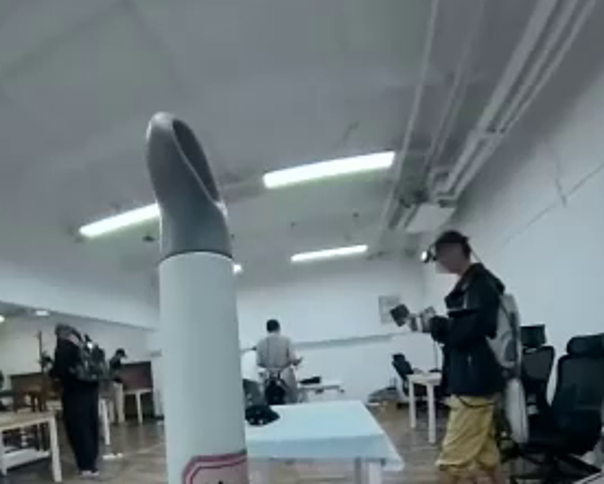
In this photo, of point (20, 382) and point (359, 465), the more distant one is point (20, 382).
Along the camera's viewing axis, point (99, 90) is 2.69 m out.
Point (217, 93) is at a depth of 3.15 m.
